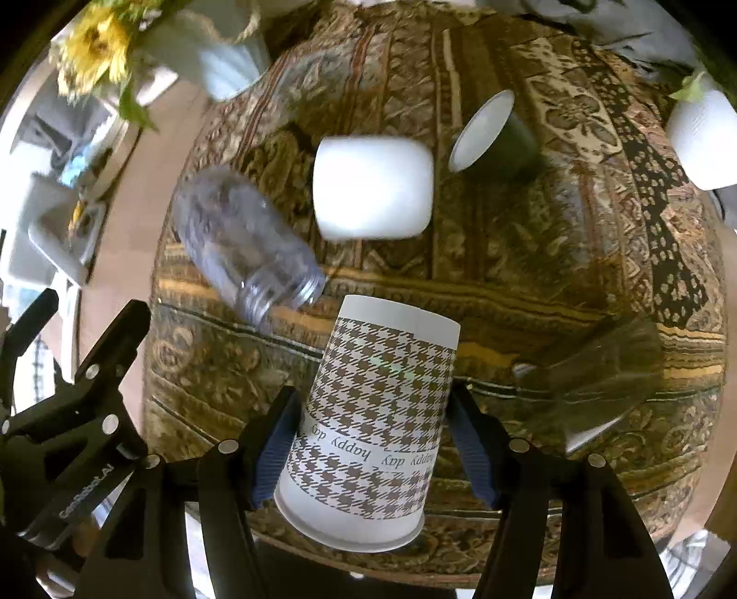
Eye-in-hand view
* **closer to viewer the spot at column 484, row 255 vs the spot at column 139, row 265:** the spot at column 484, row 255
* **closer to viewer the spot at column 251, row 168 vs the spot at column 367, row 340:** the spot at column 367, row 340
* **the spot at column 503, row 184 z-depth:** 18 centimetres
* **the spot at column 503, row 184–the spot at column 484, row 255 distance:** 6 centimetres
